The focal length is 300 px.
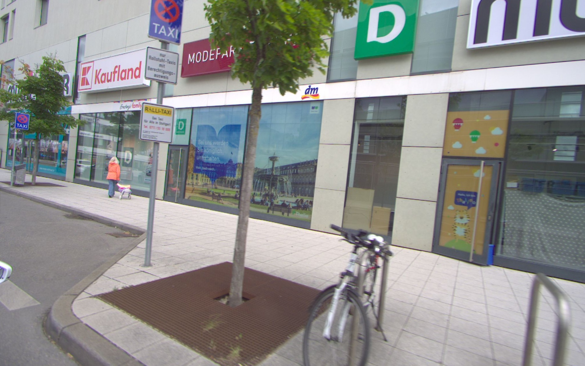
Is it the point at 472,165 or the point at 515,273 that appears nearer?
the point at 515,273

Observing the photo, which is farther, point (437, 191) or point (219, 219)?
point (219, 219)

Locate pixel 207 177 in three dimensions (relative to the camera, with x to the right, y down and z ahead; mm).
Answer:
(-3230, -498, 11198)

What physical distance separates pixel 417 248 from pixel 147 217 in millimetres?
7282

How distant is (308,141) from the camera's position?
8.94 metres

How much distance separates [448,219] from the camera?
22.5ft

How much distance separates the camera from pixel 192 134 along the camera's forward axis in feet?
38.4

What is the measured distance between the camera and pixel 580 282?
18.7 feet

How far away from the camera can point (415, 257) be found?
21.4 feet

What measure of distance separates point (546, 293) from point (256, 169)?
16.6ft

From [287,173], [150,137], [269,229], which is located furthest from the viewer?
[287,173]

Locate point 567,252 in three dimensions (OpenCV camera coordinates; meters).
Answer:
(5.68, 1.22, 6.24)

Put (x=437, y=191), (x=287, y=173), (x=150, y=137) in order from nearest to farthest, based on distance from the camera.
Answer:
(x=150, y=137) → (x=437, y=191) → (x=287, y=173)

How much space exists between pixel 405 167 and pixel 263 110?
5067mm

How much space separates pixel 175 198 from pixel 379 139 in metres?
8.05

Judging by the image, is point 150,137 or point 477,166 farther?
point 477,166

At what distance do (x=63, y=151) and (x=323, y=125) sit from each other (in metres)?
16.7

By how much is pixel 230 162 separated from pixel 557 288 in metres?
9.06

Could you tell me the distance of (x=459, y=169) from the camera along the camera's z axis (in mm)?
6763

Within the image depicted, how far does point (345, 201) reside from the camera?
27.1 feet

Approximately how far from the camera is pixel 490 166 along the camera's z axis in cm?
627

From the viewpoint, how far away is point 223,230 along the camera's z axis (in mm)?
7783

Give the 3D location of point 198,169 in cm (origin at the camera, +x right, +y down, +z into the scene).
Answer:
(-363, -81, 1141)
